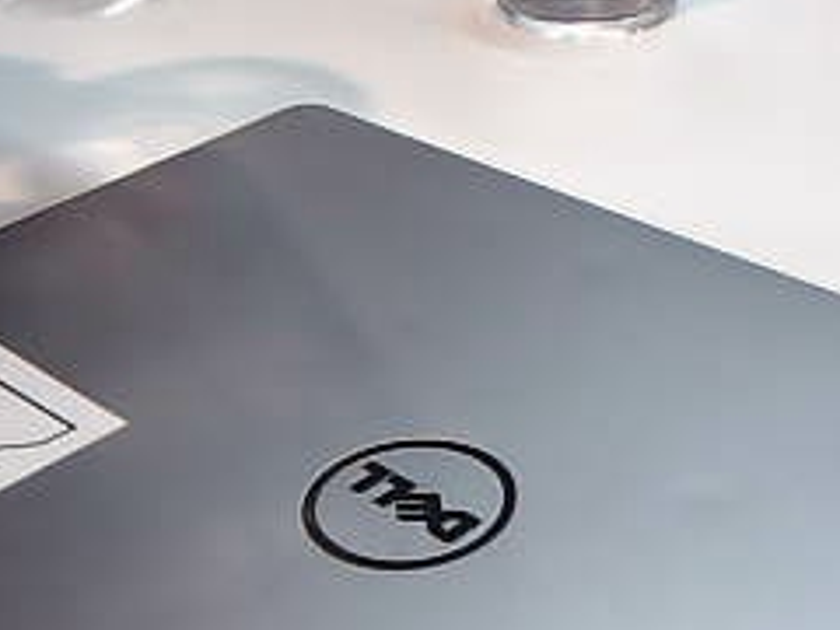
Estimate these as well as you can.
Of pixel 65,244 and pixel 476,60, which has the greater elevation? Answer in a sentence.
It's pixel 65,244.
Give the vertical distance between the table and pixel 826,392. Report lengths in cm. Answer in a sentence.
Its height is 2.3 centimetres.
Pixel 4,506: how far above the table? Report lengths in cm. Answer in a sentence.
Its height is 2.2 centimetres.
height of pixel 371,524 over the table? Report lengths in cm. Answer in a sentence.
It's 2.3 centimetres up.
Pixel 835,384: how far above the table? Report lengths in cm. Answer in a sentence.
It's 2.3 centimetres up.
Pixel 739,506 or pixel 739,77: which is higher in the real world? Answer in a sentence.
Pixel 739,506 is higher.
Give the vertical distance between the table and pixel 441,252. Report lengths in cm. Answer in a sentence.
Its height is 2.3 centimetres.
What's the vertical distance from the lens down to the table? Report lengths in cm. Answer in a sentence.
The camera is at 20.1 centimetres.
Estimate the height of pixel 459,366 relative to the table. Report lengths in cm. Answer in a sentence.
Its height is 2.3 centimetres.
